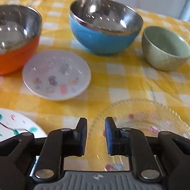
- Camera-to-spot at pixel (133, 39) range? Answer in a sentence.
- Relative to the camera, the spot at pixel (133, 39) sits at a depth of 27.5 cm.
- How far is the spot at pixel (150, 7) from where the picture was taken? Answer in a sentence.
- The photo places the spot at pixel (150, 7) at a depth of 143.0 cm.
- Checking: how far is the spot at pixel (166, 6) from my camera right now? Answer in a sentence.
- As far as I can tell, the spot at pixel (166, 6) is 142.6 cm from the camera.
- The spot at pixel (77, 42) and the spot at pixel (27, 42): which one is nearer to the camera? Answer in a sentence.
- In the depth comparison of the spot at pixel (77, 42) and the spot at pixel (27, 42), the closer one is the spot at pixel (27, 42).
